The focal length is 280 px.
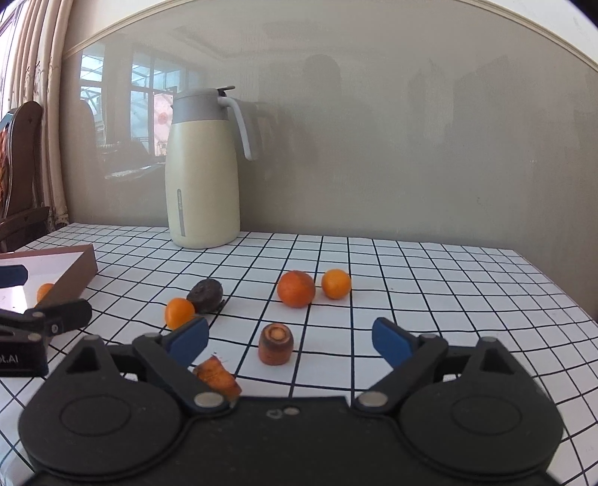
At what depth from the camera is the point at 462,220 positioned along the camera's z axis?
48.9 centimetres

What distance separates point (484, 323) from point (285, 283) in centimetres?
23.8

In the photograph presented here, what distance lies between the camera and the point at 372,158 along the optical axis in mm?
485

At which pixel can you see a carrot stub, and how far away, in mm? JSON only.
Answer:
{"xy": [276, 344], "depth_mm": 215}

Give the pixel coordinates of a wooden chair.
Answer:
[22, 157]

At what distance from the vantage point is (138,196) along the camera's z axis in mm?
598

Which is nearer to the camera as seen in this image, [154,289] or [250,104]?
[154,289]

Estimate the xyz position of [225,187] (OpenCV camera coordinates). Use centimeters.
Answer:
(-11.1, -11.3, 44.6)

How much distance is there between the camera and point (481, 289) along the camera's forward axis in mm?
332

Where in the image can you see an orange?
[45,292]

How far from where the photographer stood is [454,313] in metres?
0.284

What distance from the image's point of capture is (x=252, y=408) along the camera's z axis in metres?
0.055

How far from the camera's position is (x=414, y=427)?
0.148 feet

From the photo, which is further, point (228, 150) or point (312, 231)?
point (312, 231)

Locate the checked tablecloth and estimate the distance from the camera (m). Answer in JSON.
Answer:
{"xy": [430, 299], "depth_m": 0.316}

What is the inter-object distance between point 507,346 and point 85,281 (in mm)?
541

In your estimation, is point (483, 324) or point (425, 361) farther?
point (483, 324)

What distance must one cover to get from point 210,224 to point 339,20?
467mm

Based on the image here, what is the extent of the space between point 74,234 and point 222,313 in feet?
1.746

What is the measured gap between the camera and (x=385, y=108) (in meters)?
0.446

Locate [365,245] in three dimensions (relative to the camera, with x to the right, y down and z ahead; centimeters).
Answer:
(13.0, -1.8, 48.7)

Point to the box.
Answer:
(71,262)
